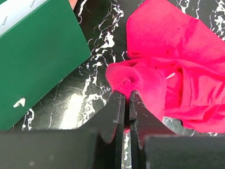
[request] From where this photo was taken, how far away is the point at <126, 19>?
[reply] 21.6 in
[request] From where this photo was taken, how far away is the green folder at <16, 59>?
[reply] 11.2 in
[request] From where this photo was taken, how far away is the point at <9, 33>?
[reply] 9.0 in
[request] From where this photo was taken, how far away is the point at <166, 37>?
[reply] 21.2 in
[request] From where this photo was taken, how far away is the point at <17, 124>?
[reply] 21.0 in
